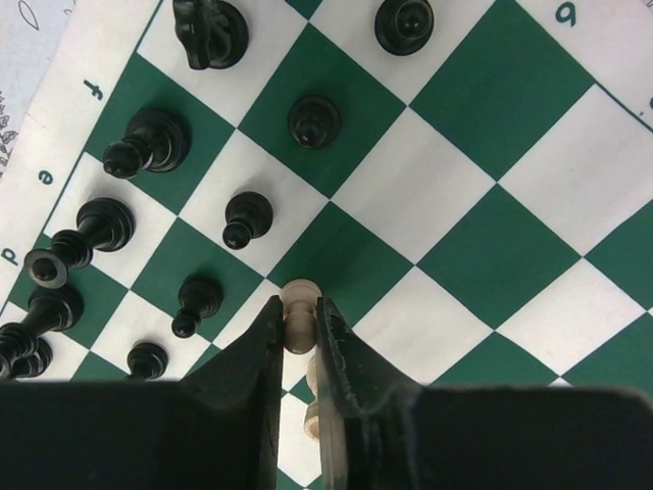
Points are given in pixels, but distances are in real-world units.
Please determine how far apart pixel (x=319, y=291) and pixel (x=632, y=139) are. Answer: Around 104 mm
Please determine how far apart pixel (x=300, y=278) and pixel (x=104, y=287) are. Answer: Around 74 mm
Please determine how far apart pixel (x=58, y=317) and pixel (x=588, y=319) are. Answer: Around 189 mm
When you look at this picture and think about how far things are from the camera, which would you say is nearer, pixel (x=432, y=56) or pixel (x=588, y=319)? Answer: Pixel (x=432, y=56)
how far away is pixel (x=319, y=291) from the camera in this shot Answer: Around 150 mm
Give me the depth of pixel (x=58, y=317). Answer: Around 156 mm
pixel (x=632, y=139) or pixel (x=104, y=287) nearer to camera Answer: Pixel (x=632, y=139)
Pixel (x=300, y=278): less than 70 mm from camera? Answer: No
